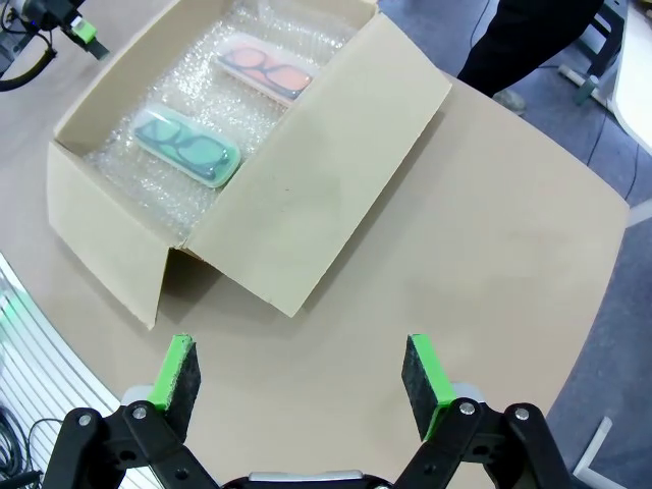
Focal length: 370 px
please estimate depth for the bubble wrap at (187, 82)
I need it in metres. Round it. approx. 0.46 m
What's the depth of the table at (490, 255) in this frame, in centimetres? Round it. approx. 40 cm
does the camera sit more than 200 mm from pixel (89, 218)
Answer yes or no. yes
